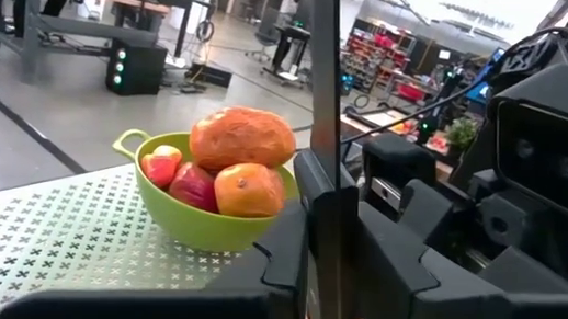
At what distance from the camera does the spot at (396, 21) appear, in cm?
509
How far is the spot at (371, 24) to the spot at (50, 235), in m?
5.51
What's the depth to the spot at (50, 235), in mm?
297
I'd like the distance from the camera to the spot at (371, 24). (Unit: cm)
519
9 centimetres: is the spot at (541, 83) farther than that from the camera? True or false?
true
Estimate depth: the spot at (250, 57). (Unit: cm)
561
